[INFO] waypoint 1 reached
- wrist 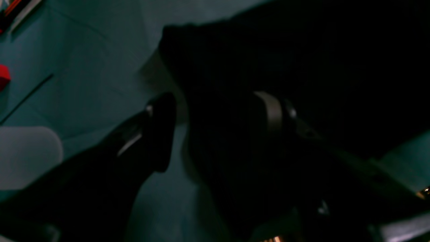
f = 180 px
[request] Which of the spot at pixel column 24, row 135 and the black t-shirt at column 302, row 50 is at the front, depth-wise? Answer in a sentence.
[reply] Of the black t-shirt at column 302, row 50 and the spot at pixel column 24, row 135, the one nearer the lens is the black t-shirt at column 302, row 50.
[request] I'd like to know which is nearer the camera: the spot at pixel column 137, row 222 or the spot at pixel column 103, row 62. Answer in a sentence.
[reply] In this photo, of the spot at pixel column 137, row 222 and the spot at pixel column 103, row 62, the one closer to the camera is the spot at pixel column 137, row 222.
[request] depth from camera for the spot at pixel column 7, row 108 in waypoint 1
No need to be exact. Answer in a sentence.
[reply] The camera is separated from the spot at pixel column 7, row 108 in waypoint 1 by 0.26 metres.
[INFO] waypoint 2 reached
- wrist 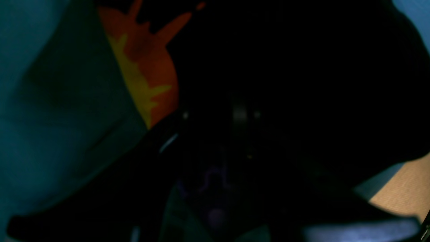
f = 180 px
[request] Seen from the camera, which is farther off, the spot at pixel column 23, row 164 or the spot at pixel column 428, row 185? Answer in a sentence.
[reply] Of the spot at pixel column 23, row 164 and the spot at pixel column 428, row 185, the one with the larger depth is the spot at pixel column 428, row 185.
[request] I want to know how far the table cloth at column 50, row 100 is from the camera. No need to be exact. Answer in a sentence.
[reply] The estimated depth of the table cloth at column 50, row 100 from the camera is 0.12 metres.
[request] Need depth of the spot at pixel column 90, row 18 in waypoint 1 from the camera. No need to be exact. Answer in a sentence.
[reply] The range from the camera to the spot at pixel column 90, row 18 in waypoint 1 is 0.26 metres.
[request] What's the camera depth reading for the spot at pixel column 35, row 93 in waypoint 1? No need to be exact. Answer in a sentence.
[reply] The range from the camera to the spot at pixel column 35, row 93 in waypoint 1 is 0.26 metres.
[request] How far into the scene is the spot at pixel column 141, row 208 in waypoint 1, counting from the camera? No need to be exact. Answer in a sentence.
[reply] In camera coordinates, the spot at pixel column 141, row 208 in waypoint 1 has a depth of 0.22 metres.
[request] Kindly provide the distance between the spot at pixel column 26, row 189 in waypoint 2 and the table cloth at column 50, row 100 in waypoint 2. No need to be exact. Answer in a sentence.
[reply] In the real scene, the spot at pixel column 26, row 189 in waypoint 2 and the table cloth at column 50, row 100 in waypoint 2 are separated by 0.06 metres, point to point.
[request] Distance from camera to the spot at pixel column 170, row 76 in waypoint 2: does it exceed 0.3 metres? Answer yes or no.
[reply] no
